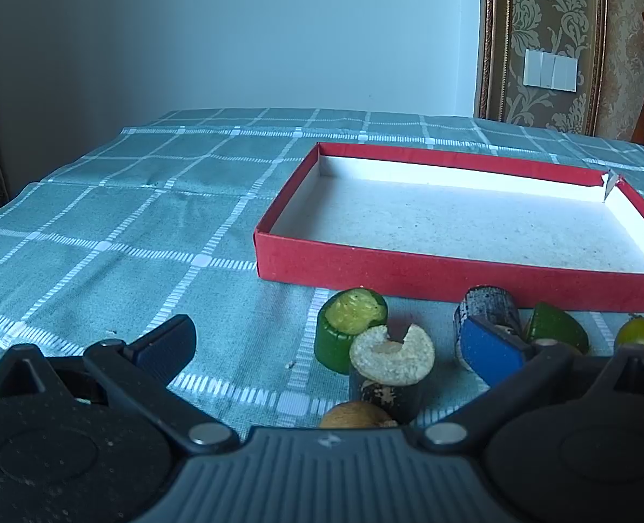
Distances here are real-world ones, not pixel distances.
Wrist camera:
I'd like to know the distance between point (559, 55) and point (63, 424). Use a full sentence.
The distance of point (559, 55) from point (63, 424) is about 1.061 m.

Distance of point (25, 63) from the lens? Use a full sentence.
Point (25, 63) has a depth from the camera of 0.685 m.

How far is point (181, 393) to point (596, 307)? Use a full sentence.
As the crow flies, point (181, 393) to point (596, 307) is 0.241 m.

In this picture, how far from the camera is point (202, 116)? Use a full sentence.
The range from the camera to point (202, 116) is 0.634 m.

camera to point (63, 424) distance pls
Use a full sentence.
The range from the camera to point (63, 424) is 0.059 m.

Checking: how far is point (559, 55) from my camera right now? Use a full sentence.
Point (559, 55) sits 0.750 m from the camera.

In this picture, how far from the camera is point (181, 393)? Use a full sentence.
Looking through the camera, point (181, 393) is about 0.173 m away.

